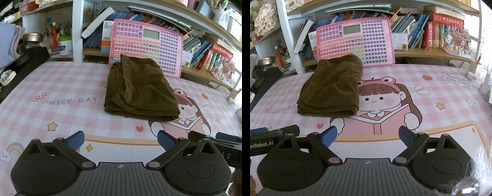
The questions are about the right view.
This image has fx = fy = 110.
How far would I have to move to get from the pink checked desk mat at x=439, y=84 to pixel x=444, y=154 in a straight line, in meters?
Looks like 0.326 m.

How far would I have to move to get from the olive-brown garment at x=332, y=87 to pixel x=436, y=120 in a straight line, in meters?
Looks like 0.247 m.

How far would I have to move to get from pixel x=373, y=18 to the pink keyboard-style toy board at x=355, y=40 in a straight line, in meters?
Looks like 0.124 m.

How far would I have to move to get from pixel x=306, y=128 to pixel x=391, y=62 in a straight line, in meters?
Looks like 0.371 m.

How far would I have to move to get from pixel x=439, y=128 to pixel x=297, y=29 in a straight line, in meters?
Looks like 0.736 m.

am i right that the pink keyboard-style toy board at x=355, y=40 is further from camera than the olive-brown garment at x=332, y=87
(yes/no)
yes

